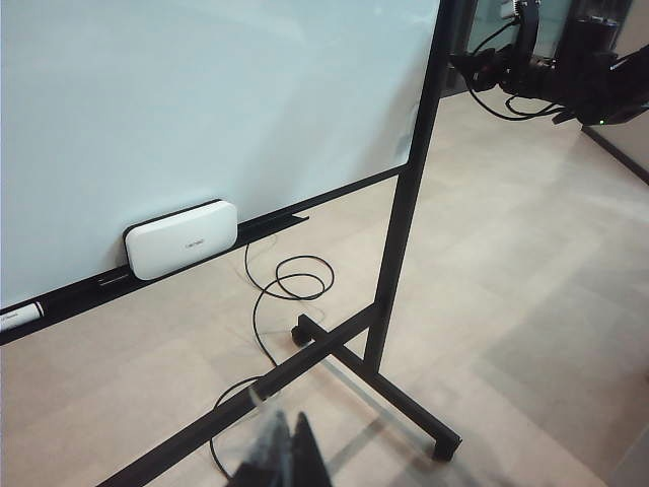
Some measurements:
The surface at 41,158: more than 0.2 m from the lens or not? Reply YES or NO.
YES
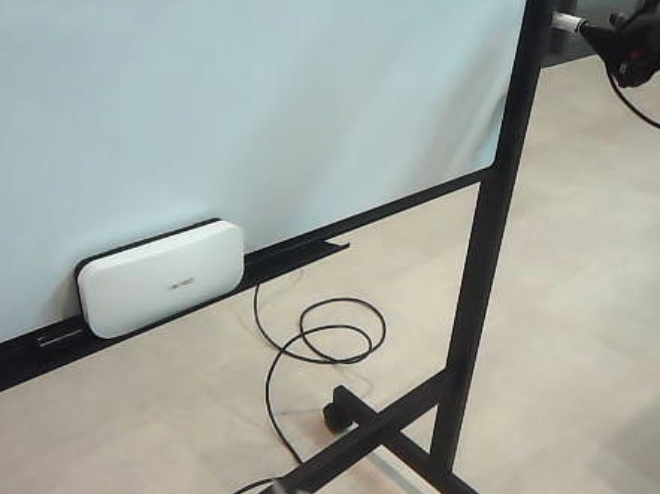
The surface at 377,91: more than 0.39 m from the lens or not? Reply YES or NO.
YES
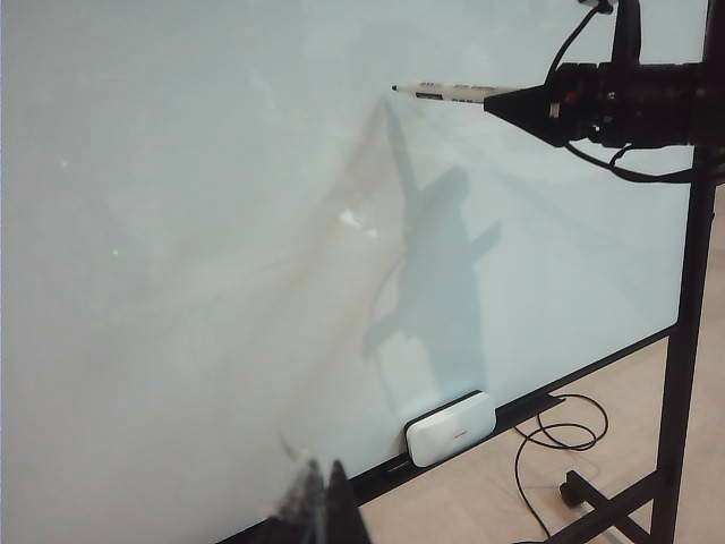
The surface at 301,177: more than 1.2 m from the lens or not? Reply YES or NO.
NO
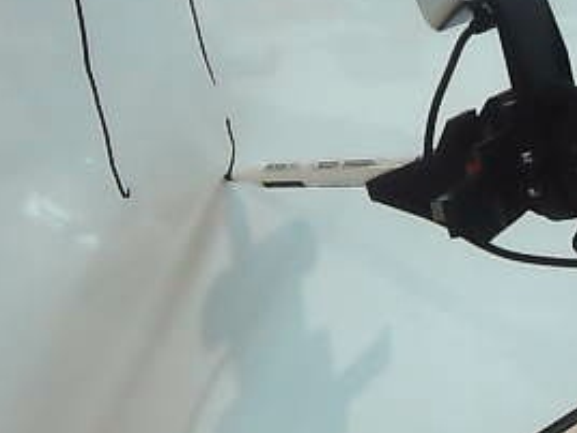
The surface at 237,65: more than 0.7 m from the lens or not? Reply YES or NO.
NO
